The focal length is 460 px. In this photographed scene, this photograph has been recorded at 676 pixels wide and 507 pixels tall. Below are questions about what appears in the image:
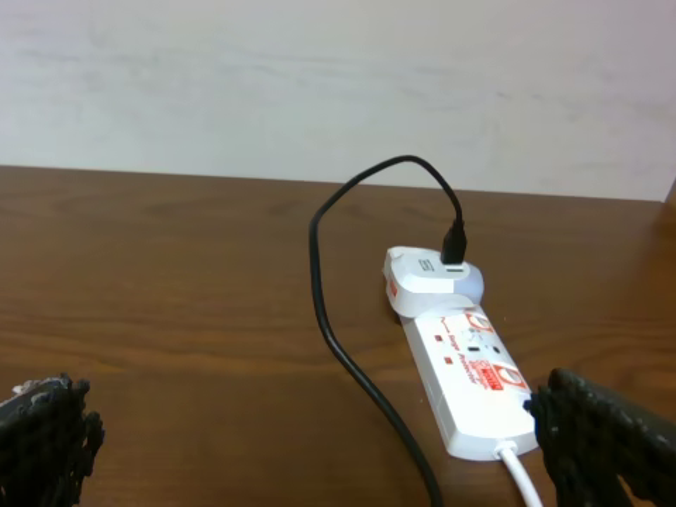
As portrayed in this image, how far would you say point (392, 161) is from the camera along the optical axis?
2.020 feet

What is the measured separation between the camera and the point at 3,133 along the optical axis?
1.767 ft

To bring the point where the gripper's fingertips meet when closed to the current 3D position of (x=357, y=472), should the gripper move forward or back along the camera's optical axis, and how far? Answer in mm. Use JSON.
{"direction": "forward", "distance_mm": 170}

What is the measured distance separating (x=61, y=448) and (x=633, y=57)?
71.1 cm

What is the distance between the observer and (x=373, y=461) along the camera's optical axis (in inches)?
10.72

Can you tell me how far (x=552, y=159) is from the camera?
65.1 centimetres

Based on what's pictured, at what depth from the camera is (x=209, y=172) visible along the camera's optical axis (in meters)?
0.601

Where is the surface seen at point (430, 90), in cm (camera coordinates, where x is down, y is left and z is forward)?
(-20.4, -11.4, 58.1)

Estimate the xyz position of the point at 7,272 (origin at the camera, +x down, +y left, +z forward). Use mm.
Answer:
(17, 293, 380)

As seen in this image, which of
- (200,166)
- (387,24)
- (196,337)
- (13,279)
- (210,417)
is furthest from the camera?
(200,166)

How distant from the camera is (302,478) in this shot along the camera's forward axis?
0.842ft

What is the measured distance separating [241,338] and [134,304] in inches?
3.88

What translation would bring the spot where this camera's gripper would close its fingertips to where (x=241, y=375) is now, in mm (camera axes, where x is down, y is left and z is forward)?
(51, 60, 221)

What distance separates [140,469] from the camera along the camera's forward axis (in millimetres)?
247

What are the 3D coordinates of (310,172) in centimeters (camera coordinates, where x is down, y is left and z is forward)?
(-11.0, 3.8, 61.9)

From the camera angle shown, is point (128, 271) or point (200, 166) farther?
point (200, 166)

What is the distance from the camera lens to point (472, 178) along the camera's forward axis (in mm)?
653

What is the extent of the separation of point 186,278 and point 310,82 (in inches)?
11.69

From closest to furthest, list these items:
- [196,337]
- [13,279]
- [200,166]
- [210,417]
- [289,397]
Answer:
[210,417] → [289,397] → [196,337] → [13,279] → [200,166]

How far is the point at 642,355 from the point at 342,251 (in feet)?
0.886

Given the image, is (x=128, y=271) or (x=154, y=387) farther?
(x=128, y=271)

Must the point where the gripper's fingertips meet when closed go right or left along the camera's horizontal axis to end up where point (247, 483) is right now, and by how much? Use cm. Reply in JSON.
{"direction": "left", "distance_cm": 4.2}

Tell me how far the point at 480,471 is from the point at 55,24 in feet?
1.960

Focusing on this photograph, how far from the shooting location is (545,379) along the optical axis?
35.2 centimetres

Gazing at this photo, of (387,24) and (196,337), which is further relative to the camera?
(387,24)

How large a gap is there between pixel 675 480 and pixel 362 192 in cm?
55.3

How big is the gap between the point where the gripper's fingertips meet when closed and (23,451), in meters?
0.050
